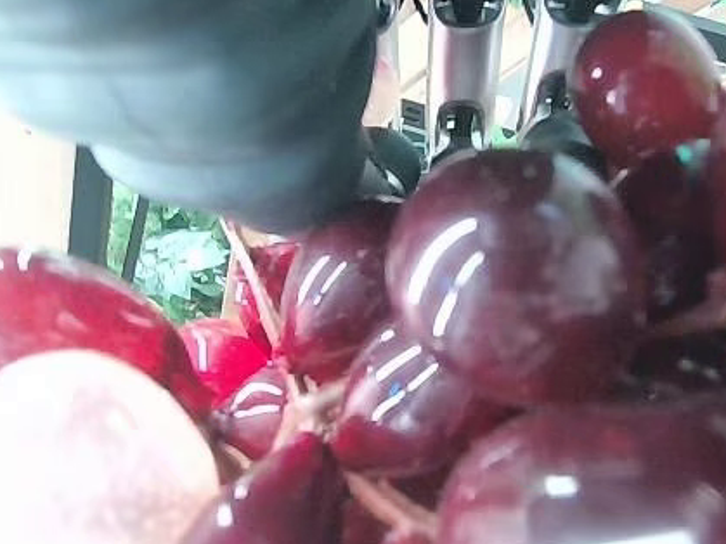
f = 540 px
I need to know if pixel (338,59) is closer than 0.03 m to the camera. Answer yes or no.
No.

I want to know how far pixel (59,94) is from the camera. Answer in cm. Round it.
Roughly 6 cm from the viewpoint.

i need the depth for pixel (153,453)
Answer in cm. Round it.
The depth is 7 cm.

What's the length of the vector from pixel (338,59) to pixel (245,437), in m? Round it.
About 0.05 m, straight-line.

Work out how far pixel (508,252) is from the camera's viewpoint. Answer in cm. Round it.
Roughly 6 cm.

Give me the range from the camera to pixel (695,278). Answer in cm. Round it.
Estimated at 6 cm.

